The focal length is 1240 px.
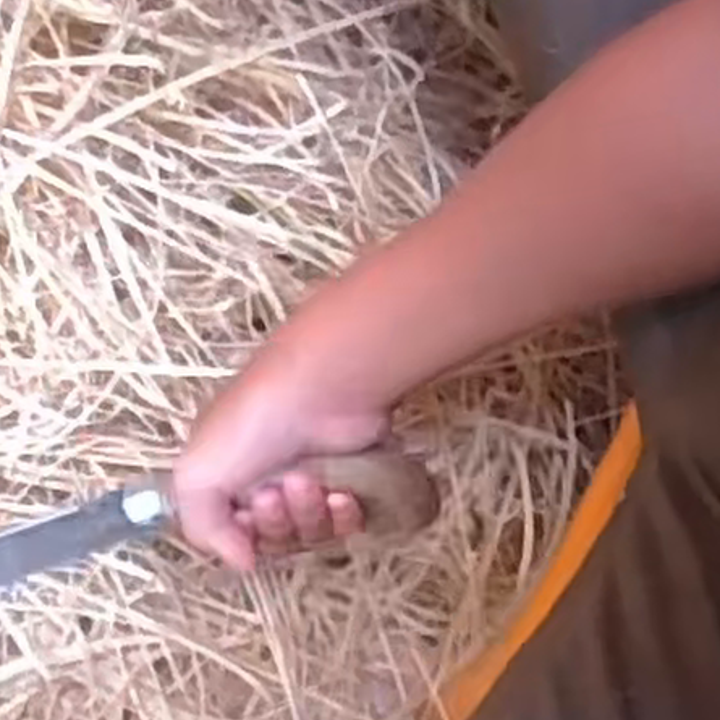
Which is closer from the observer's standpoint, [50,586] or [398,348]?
[398,348]

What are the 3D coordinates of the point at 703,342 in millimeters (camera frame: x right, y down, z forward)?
(125, -6, 462)

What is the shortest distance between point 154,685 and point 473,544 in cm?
18.9

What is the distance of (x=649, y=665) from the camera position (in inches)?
14.95

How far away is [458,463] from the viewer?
0.684m

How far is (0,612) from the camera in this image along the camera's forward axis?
2.160ft

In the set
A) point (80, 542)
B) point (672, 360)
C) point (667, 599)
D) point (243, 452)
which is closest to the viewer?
point (667, 599)

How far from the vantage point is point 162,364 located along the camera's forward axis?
622 millimetres

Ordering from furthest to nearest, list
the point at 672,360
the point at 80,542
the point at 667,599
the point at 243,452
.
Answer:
the point at 80,542, the point at 243,452, the point at 672,360, the point at 667,599

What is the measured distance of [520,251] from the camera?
449 mm

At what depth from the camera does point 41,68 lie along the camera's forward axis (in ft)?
1.990

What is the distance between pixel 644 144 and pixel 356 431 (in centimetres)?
19.1

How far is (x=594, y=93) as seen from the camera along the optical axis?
1.361 ft

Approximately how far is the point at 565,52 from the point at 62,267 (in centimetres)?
30.8

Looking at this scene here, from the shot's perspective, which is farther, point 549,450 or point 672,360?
point 549,450

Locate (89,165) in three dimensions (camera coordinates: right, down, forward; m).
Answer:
(-0.138, -0.099, 0.622)

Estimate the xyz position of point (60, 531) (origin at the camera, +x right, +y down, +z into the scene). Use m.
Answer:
(-0.149, 0.085, 0.603)

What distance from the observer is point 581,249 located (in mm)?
436

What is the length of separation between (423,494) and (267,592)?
0.133 m

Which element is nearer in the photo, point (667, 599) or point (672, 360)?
point (667, 599)

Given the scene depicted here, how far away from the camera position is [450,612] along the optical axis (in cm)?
68.4

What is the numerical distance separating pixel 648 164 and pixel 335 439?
19.6 cm

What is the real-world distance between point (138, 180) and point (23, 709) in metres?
0.303
